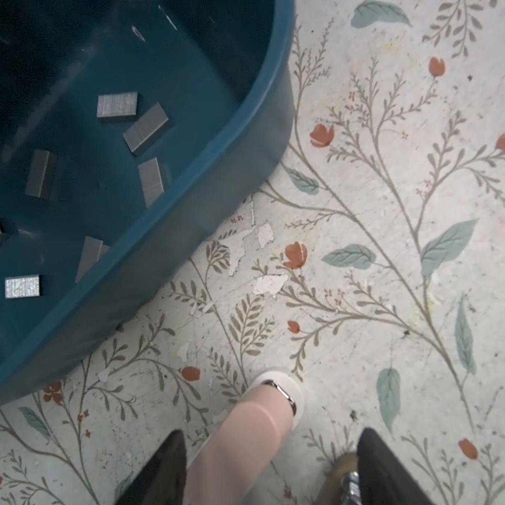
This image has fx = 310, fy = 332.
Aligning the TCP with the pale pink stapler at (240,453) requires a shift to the left.
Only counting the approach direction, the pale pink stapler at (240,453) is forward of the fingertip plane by 1.2 cm.
